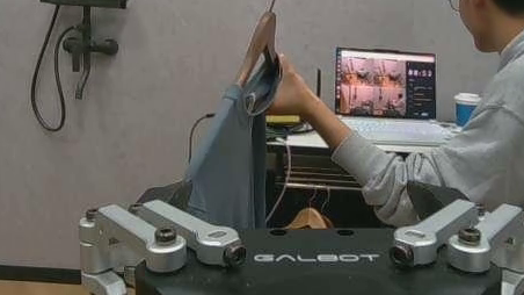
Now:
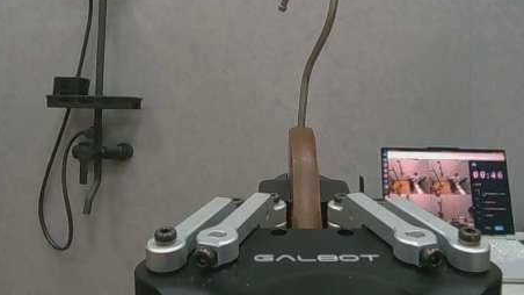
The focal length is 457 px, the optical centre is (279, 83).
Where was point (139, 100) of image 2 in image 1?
[125, 0]
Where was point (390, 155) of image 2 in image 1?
[343, 53]
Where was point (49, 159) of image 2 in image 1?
[40, 51]
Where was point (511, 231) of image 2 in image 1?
[434, 117]
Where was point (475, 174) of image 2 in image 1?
[410, 72]
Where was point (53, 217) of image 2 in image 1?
[45, 103]
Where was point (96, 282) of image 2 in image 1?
[86, 159]
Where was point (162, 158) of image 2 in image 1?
[145, 54]
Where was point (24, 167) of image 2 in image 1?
[16, 58]
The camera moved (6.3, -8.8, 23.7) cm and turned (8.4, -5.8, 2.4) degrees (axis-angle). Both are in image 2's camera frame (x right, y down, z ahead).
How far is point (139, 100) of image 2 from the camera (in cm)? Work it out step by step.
Same point in image 1: (125, 0)
Lens distortion: small
Corrected for the turn = (125, 0) rotated by (-8.4, 5.8, -2.4) degrees = (175, 75)
Disparity in x = 175 − 139 = 36 px
Pixels from centre = 175 − 279 = -104 px
Depth = (focal length × move right − pixels from centre × move ahead) / disparity = (457 × 6.3 − (-104) × 23.7) / 36 = (2879.1 − (-2464.8)) / 36 = 5343.9 / 36 = 148.4 cm
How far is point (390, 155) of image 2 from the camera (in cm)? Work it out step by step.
Same point in image 1: (343, 53)
Lens distortion: small
Corrected for the turn = (343, 53) rotated by (-8.4, 5.8, -2.4) degrees = (391, 117)
Disparity in y = 117 − 155 = -38 px
Pixels from centre = 117 − 83 = 34 px
Depth = (focal length × move down − pixels from centre × move ahead) / disparity = (457 × (-8.8) − 34 × 23.7) / (-38) = (-4021.6 − 805.8) / (-38) = -4827.4 / (-38) = 127.0 cm
